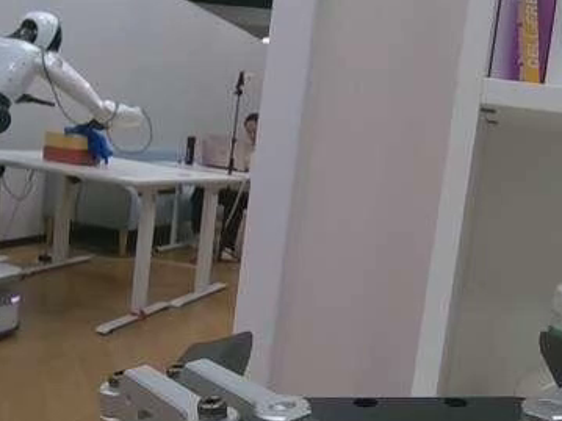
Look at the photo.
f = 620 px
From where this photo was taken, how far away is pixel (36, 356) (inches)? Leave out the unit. 103.7
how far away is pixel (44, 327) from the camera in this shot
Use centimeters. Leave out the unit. 296.0
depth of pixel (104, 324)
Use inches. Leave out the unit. 120.7
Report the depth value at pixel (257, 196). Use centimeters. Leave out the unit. 74.0
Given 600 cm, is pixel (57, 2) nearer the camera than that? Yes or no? Yes.
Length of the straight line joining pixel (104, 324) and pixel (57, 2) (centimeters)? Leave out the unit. 245.9
